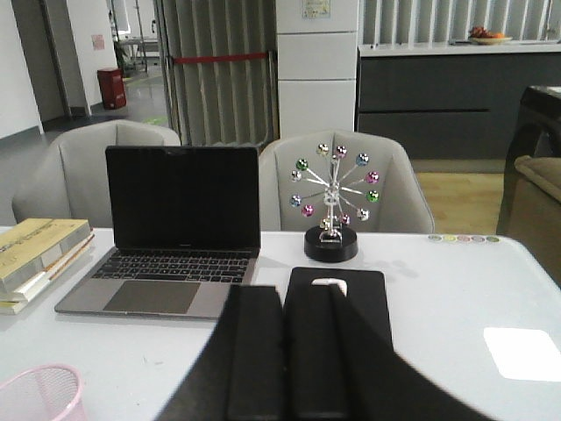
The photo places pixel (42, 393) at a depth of 463 millimeters.
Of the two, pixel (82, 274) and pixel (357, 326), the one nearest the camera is pixel (357, 326).
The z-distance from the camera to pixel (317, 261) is 822 millimeters.
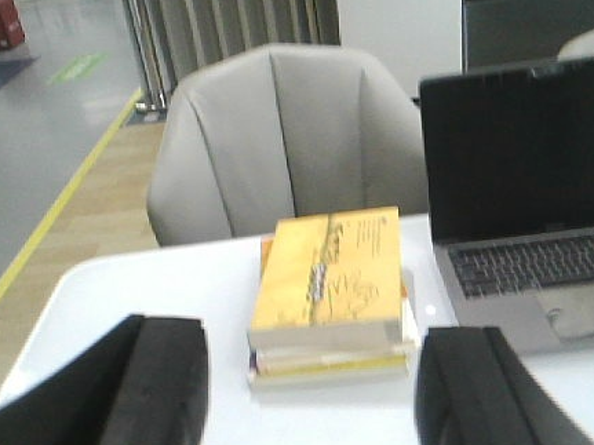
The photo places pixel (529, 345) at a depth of 638 millimeters.
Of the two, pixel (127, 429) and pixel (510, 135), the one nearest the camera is pixel (127, 429).
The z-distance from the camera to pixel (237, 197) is 1152 millimeters.
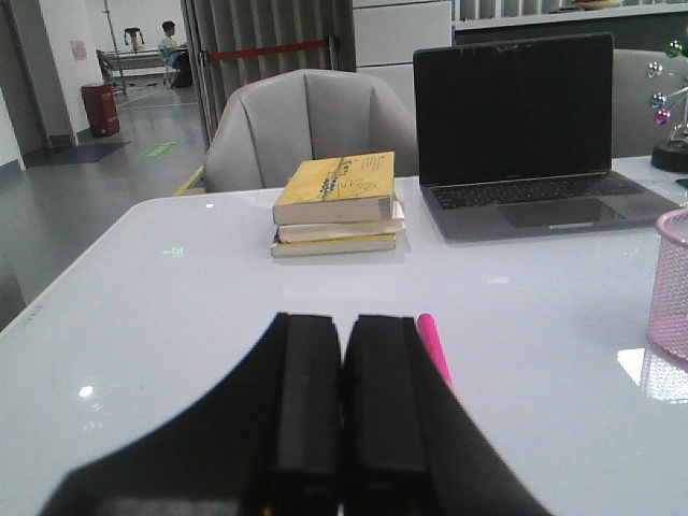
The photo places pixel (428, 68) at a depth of 797 millimeters.
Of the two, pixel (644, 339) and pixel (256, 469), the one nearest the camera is pixel (256, 469).
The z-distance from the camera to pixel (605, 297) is 499 millimeters.
